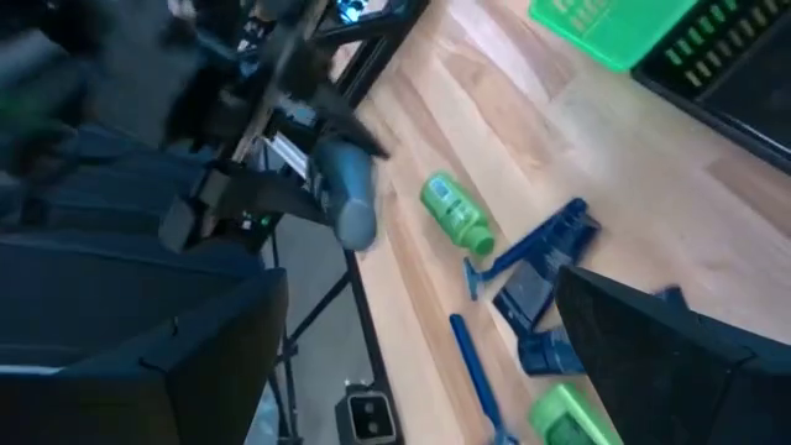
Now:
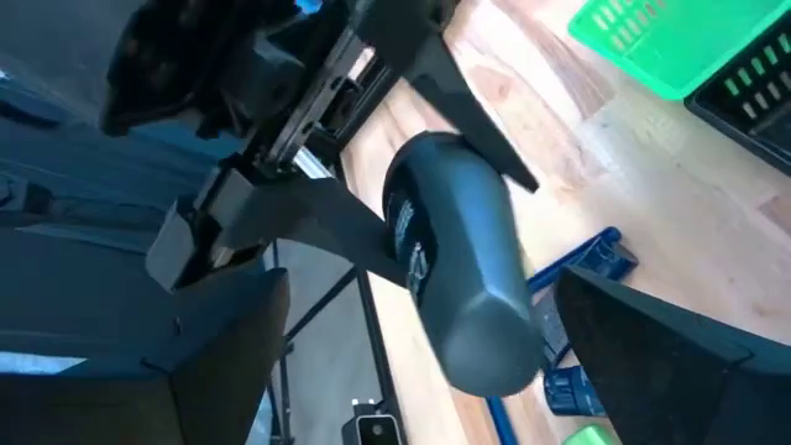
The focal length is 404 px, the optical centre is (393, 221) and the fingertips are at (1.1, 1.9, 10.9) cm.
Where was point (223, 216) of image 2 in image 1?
[209, 199]
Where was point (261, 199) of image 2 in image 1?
[234, 184]
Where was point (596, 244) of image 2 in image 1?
[562, 214]
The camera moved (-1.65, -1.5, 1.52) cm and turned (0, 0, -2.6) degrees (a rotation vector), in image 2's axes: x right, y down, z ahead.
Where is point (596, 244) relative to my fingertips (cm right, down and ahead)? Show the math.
Same point in image 1: (562, 214)
Lens distortion: small
With the camera's turn undone = (562, 214) rotated by (0, 0, 2.6) degrees = (562, 222)
Shift in x = 562 − 596 = -34 px
Pixels from centre = 562 − 393 = 169 px
Depth = (focal length × move right − pixels from centre × move ahead) ÷ shift = (404 × (-1.65) − 169 × 1.52) ÷ (-34) = (-666.6 − 256.88) ÷ (-34) = -923.48 ÷ (-34) = 27.2 cm
Right of the camera = (x − centre x) × depth ÷ focal length = (596 − 393) × 27.2 ÷ 404 = 13.7 cm
Down from the camera = (y − centre y) × depth ÷ focal length = (244 − 221) × 27.2 ÷ 404 = 1.5 cm
Offset = (right, down, depth) − fingertips = (13.7, 1.5, 27.2) − (1.1, 1.9, 10.9) = (12.6, -0.4, 16.3) cm
Would the fingertips close on that exact spot? no
